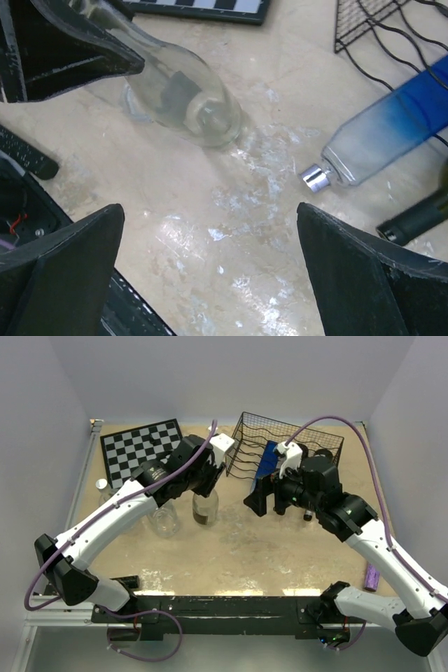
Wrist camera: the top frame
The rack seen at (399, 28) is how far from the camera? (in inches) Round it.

16 in

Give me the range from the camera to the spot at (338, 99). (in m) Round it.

0.41 m

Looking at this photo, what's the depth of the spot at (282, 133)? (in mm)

424 mm

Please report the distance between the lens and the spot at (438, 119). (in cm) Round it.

31 cm

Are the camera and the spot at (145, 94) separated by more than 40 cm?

no

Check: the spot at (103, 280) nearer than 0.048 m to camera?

no

